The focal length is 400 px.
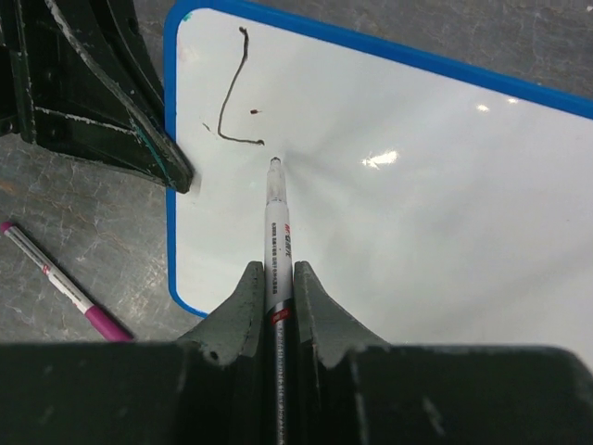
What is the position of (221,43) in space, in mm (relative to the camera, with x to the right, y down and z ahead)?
(-29, -71, 156)

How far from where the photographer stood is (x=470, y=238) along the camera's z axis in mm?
186

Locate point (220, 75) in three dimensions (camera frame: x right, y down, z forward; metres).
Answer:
(-0.031, -0.061, 0.165)

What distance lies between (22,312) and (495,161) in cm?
35.0

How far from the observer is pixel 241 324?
87mm

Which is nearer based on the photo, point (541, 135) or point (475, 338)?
point (541, 135)

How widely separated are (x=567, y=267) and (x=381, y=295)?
8.8 centimetres

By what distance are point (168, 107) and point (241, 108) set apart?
0.120ft

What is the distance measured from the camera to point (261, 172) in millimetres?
190

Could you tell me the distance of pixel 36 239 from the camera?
0.317 metres

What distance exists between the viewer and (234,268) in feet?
0.779

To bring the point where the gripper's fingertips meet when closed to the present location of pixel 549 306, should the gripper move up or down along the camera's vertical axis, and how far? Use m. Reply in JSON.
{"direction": "down", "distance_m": 0.024}

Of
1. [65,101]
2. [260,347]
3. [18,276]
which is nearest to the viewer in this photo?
[260,347]

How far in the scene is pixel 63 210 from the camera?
31.8 centimetres

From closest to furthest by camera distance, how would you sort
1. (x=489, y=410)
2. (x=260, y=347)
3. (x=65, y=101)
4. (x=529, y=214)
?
(x=489, y=410) → (x=260, y=347) → (x=529, y=214) → (x=65, y=101)

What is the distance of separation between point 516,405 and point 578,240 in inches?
6.97

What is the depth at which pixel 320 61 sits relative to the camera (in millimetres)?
152

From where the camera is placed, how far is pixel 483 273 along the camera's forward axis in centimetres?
19.7

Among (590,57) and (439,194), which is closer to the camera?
(439,194)

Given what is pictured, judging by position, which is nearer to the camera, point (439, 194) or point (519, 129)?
point (519, 129)

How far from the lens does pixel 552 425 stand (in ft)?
0.099

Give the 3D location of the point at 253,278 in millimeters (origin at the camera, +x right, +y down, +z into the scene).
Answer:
(-13, 17, 121)

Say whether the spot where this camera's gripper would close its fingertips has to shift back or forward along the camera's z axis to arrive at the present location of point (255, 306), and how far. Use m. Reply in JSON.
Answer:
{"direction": "back", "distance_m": 0.051}

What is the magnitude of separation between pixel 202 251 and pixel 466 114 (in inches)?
6.17

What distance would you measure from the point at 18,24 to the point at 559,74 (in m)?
0.361

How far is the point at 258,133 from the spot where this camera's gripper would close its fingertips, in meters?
0.065

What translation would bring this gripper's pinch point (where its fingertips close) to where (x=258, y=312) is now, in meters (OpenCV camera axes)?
(-0.004, 0.004, -0.055)
